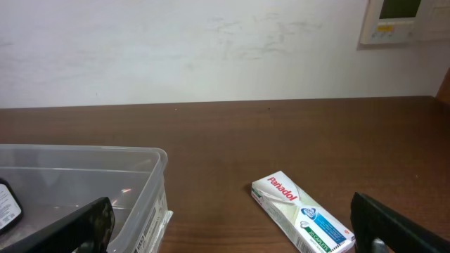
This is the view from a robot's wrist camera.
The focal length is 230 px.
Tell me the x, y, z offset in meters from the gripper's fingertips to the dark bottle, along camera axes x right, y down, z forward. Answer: [-0.266, 0.073, 0.190]
